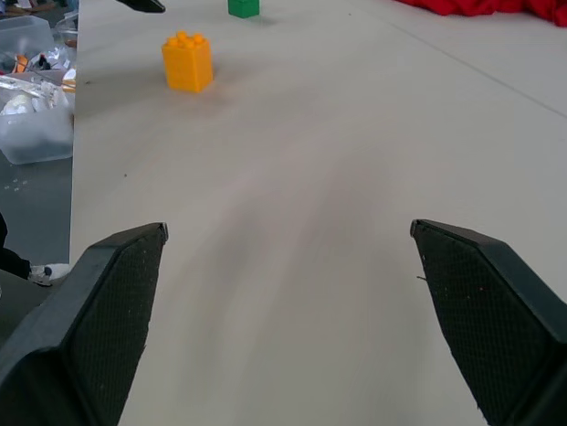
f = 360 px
Guess how far point (485,289) is from the lens. (in mm) Answer in a sentence. Answer: The camera depth at point (485,289) is 71 millimeters.
Is point (152,241) further away from the camera than point (551,313)? Answer: yes
Depth-wise, how much farther is point (189,66) than point (456,272) (mm)? Answer in a sentence. Answer: From the viewpoint, point (189,66) is farther than point (456,272) by approximately 232 millimeters.
how far away is point (515,395) from the camera in this shot
(in mm) Answer in a sentence. Answer: The camera depth at point (515,395) is 64 millimeters.
distance point (491,403) and point (515,395)
(in mm) Tell me briefly. Answer: Straight-line distance, point (491,403) to point (515,395): 7 millimeters.
